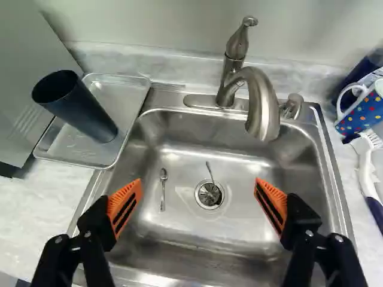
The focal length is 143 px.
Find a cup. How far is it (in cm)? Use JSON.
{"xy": [80, 110], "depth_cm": 28.8}
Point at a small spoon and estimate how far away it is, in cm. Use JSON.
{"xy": [163, 188], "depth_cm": 55.4}
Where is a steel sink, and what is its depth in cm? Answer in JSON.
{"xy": [239, 233], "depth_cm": 49.0}
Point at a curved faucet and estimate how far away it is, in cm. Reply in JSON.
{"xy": [263, 104], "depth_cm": 20.6}
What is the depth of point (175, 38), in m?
0.409
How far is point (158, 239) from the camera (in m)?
0.467
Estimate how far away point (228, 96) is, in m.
0.395
